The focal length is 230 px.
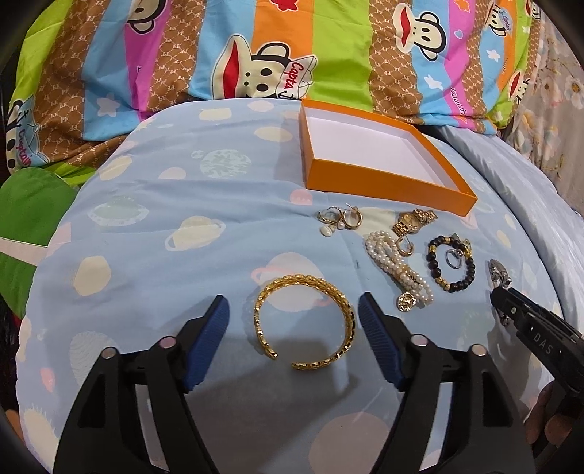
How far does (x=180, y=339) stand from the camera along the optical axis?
0.075 meters

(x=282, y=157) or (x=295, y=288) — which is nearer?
(x=295, y=288)

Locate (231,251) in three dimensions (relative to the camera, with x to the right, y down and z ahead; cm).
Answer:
(-4.0, 1.0, 14.6)

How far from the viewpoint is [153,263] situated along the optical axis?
5.13 inches

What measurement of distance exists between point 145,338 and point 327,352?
0.105 m

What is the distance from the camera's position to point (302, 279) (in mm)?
139

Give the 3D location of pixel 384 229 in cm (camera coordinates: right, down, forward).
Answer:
(8.0, -0.7, 18.1)

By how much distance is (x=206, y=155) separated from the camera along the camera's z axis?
0.214 metres

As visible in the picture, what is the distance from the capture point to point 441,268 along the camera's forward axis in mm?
160

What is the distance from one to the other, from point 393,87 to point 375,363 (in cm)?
57.0

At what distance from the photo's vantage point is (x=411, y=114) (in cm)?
42.3

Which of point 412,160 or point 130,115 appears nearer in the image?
point 412,160

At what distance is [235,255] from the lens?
0.476 feet

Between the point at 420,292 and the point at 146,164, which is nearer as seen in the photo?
the point at 420,292

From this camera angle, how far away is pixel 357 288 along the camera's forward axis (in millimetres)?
142

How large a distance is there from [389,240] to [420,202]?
81 mm

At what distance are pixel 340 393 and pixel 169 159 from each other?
25.4cm
